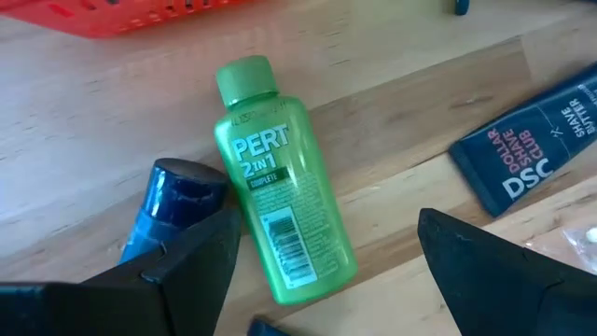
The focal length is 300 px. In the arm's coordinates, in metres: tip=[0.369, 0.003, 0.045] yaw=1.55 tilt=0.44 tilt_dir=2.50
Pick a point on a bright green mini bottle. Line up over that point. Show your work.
Bright green mini bottle: at (281, 197)
Where the gripper would land: (322, 220)
Offset right in the picture ≈ -0.016 m
Offset up in the picture ≈ 0.010 m
Picture right, in the arm's axes = (cos(yaw), sin(yaw)) = (cos(1.55), sin(1.55)) = (0.021, 1.000)
Picture up, in the arm's axes = (-sin(yaw), cos(yaw)) = (-1.000, 0.021)
Move = offset right × picture right + offset up × picture up = -0.016 × (0.021, 1.000) + 0.010 × (-1.000, 0.021) = (-0.010, -0.016) m
Goal = tip + move = (0.369, 0.003) + (-0.010, -0.016) = (0.359, -0.013) m
Distance to move = √((-0.010)² + (-0.016)²) = 0.019 m
Lined up before moving (within 0.02 m)? 0.019 < 0.02, so yes
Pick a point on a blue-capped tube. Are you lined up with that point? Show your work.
Blue-capped tube: at (173, 200)
Where the gripper would land: (322, 220)
Offset right in the picture ≈ -0.053 m
Offset up in the picture ≈ 0.010 m
Picture right, in the arm's axes = (cos(yaw), sin(yaw)) = (cos(1.55), sin(1.55)) = (0.021, 1.000)
Picture up, in the arm's axes = (-sin(yaw), cos(yaw)) = (-1.000, 0.021)
Move = offset right × picture right + offset up × picture up = -0.053 × (0.021, 1.000) + 0.010 × (-1.000, 0.021) = (-0.011, -0.053) m
Goal = tip + move = (0.369, 0.003) + (-0.011, -0.053) = (0.358, -0.050) m
Distance to move = √((-0.011)² + (-0.053)²) = 0.054 m
Lined up (within 0.02 m)? 0.054 ≥ 0.02, so no
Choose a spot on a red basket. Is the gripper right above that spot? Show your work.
Red basket: at (113, 14)
Where the gripper would land: (322, 220)
Offset right in the picture ≈ -0.074 m
Offset up in the picture ≈ 0.073 m
Picture right, in the arm's axes = (cos(yaw), sin(yaw)) = (cos(1.55), sin(1.55)) = (0.021, 1.000)
Picture up, in the arm's axes = (-sin(yaw), cos(yaw)) = (-1.000, 0.021)
Move = offset right × picture right + offset up × picture up = -0.074 × (0.021, 1.000) + 0.073 × (-1.000, 0.021) = (-0.075, -0.072) m
Goal = tip + move = (0.369, 0.003) + (-0.075, -0.072) = (0.294, -0.069) m
Distance to move = √((-0.075)² + (-0.072)²) = 0.104 m
Lined up (within 0.02 m)? 0.104 ≥ 0.02, so no
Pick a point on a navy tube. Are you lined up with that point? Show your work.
Navy tube: at (532, 150)
Where the gripper would land: (322, 220)
Offset right in the picture ≈ 0.108 m
Offset up in the picture ≈ 0.029 m
Picture right, in the arm's axes = (cos(yaw), sin(yaw)) = (cos(1.55), sin(1.55)) = (0.021, 1.000)
Picture up, in the arm's axes = (-sin(yaw), cos(yaw)) = (-1.000, 0.021)
Move = offset right × picture right + offset up × picture up = 0.108 × (0.021, 1.000) + 0.029 × (-1.000, 0.021) = (-0.027, 0.109) m
Goal = tip + move = (0.369, 0.003) + (-0.027, 0.109) = (0.342, 0.112) m
Distance to move = √((-0.027)² + 0.109²) = 0.112 m
Lined up (within 0.02 m)? 0.112 ≥ 0.02, so no
